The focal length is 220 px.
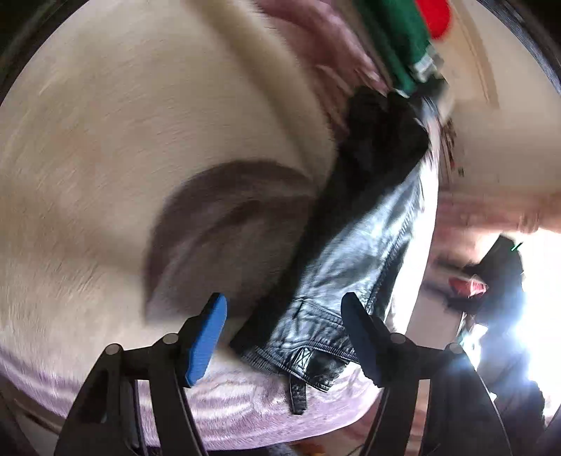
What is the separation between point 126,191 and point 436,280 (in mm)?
1598

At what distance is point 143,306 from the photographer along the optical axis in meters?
0.111

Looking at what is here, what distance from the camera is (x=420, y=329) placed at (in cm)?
110.4

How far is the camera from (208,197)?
142mm

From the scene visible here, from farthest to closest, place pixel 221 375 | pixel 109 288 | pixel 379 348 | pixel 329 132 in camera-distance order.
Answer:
pixel 329 132, pixel 221 375, pixel 109 288, pixel 379 348

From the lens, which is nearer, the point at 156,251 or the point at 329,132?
the point at 156,251

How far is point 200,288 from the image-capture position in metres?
0.138

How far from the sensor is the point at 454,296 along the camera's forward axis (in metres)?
1.028

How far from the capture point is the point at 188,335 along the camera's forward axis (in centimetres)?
7.4

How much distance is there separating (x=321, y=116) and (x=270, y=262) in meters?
0.170

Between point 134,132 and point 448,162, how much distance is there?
1748 millimetres

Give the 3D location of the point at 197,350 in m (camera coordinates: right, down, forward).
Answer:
(-0.032, 0.044, 0.070)

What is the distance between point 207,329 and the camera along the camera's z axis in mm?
81

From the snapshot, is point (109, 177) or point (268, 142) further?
point (268, 142)

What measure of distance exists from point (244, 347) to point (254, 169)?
5.61 inches

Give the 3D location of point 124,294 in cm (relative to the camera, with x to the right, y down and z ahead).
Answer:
(-9.6, 3.6, 10.3)

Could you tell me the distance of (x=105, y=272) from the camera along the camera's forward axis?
0.312 ft
